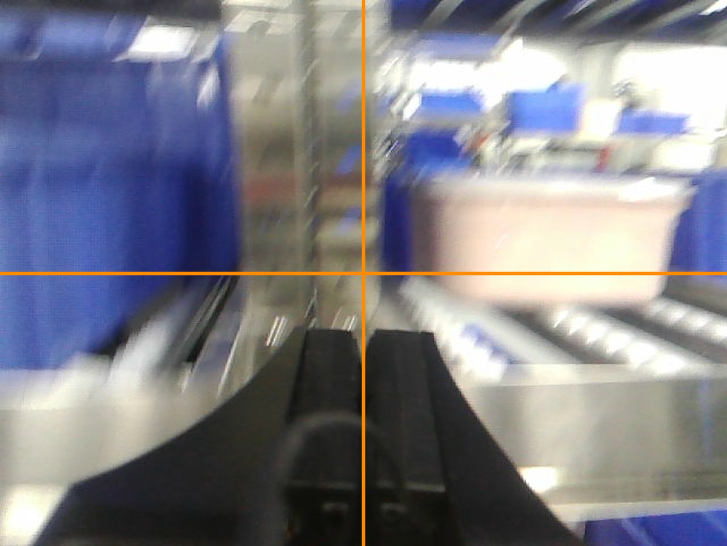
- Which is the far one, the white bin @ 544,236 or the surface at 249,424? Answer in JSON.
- {"answer": "white bin @ 544,236"}
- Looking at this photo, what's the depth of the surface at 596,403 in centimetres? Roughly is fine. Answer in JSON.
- {"answer_cm": 35}
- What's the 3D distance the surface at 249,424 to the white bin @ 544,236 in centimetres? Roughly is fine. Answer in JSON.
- {"answer_cm": 60}
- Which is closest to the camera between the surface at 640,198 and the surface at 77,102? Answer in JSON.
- {"answer": "surface at 640,198"}
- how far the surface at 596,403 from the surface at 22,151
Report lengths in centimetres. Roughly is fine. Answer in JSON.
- {"answer_cm": 37}
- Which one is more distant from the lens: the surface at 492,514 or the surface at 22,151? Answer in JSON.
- {"answer": "surface at 22,151"}
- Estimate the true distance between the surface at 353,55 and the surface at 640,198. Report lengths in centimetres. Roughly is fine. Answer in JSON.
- {"answer_cm": 41}
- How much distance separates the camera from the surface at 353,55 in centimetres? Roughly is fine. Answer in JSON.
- {"answer_cm": 38}
